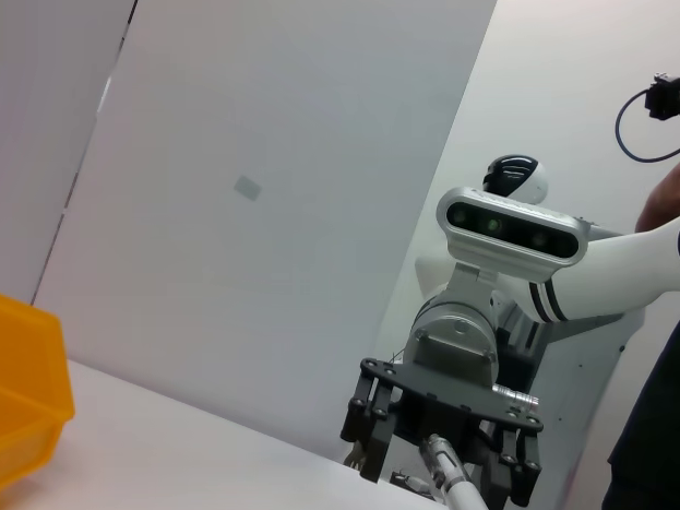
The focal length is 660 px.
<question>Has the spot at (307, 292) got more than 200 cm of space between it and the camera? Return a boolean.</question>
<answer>false</answer>
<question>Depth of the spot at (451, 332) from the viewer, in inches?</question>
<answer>15.4 in from the camera.</answer>
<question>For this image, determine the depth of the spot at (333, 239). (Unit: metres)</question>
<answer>I'd say 0.784 m.</answer>
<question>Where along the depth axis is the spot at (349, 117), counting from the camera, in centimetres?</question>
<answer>Somewhere near 78.2 cm.</answer>
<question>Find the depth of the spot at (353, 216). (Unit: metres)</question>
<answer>Roughly 0.784 m from the viewpoint.</answer>
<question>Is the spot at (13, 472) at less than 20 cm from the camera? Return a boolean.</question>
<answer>false</answer>
